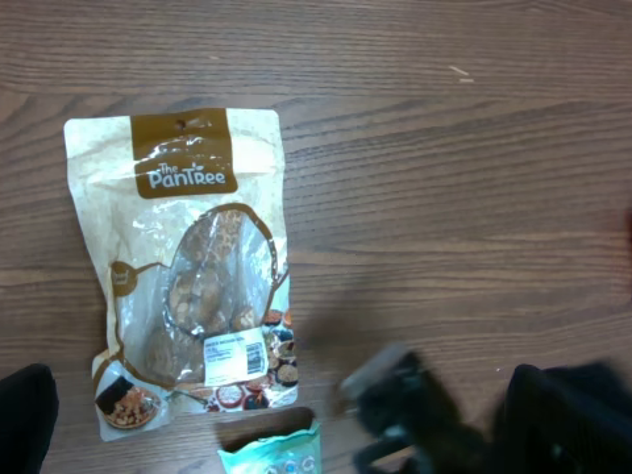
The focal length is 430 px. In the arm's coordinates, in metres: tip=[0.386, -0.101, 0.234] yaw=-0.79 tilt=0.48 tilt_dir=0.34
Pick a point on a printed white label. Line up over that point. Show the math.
Printed white label: at (236, 350)
Where the gripper would land: (208, 276)
Error right in the picture ≈ 0.020 m
Error up in the picture ≈ -0.055 m
Picture right, in the arm's axes = (cos(yaw), sin(yaw)) = (cos(-0.79), sin(-0.79)) = (0.704, -0.710)
Picture up, in the arm's axes = (-sin(yaw), cos(yaw)) = (0.710, 0.704)
Move = error right × picture right + error up × picture up = 0.020 × (0.704, -0.710) + (-0.055) × (0.710, 0.704) = (-0.025, -0.053) m
Goal = tip + move = (0.386, -0.101) + (-0.025, -0.053) = (0.361, -0.154) m
Distance to move = √((-0.025)² + (-0.053)²) = 0.059 m
Lined up before moving (within 0.02 m)? 0.059 ≥ 0.02, so no
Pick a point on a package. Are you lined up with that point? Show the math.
Package: at (177, 173)
Where the gripper would land: (208, 276)
Error right in the picture ≈ -0.022 m
Error up in the picture ≈ 0.073 m
Picture right, in the arm's axes = (cos(yaw), sin(yaw)) = (cos(-0.79), sin(-0.79)) = (0.704, -0.710)
Picture up, in the arm's axes = (-sin(yaw), cos(yaw)) = (0.710, 0.704)
Move = error right × picture right + error up × picture up = -0.022 × (0.704, -0.710) + 0.073 × (0.710, 0.704) = (0.036, 0.067) m
Goal = tip + move = (0.386, -0.101) + (0.036, 0.067) = (0.422, -0.034) m
Distance to move = √(0.036² + 0.067²) = 0.076 m
Lined up (within 0.02 m)? 0.076 ≥ 0.02, so no
